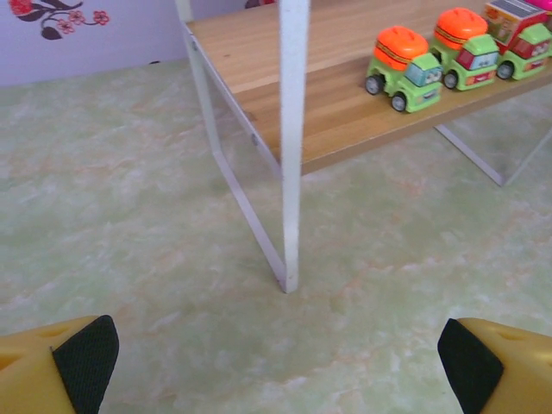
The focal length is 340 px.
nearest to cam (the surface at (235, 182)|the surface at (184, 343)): the surface at (184, 343)
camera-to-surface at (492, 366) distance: 2.9 in
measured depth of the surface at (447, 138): 17.2 in
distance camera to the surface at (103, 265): 13.1 in
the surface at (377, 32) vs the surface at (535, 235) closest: the surface at (377, 32)
